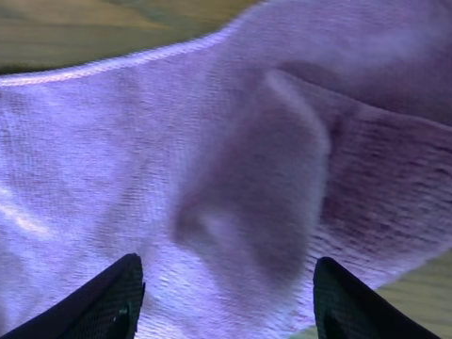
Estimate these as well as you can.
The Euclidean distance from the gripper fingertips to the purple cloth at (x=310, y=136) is 6.3 cm.
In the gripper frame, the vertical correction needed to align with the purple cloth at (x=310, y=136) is 3.3 cm up.
